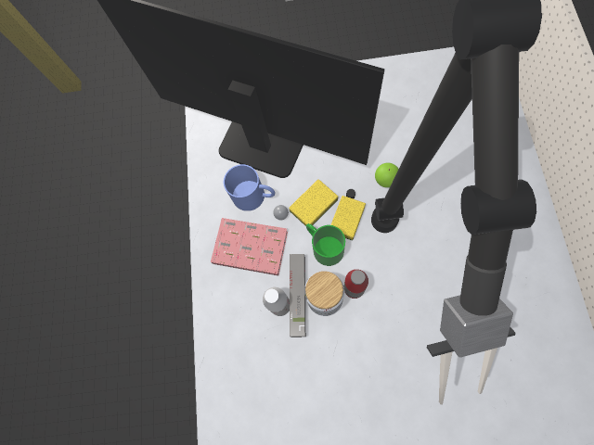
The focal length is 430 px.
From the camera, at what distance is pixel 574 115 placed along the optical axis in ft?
3.16

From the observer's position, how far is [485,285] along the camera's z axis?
48.8 centimetres

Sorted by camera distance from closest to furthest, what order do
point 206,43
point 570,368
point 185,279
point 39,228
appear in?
1. point 206,43
2. point 570,368
3. point 185,279
4. point 39,228

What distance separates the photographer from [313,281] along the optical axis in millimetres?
946

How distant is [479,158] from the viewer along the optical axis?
429mm

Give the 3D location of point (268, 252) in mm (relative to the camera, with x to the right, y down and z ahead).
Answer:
(-72, 76, 1088)

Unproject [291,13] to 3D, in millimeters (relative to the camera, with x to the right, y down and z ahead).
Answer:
(-28, -1150, 2358)

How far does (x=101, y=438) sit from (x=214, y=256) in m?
1.21

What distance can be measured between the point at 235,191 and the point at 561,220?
837mm

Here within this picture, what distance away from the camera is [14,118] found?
7.491 feet

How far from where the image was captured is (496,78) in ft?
1.27

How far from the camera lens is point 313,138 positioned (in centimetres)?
106.4

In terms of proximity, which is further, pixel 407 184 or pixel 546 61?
pixel 546 61

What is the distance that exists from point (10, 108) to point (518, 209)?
2.64 meters

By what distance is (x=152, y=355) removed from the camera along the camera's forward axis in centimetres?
185.3

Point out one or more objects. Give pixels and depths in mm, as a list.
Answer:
- jar (324,293): 936 mm
- sponge (314,203): 1118 mm
- mug (245,184): 1173 mm

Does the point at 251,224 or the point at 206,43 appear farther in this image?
the point at 251,224
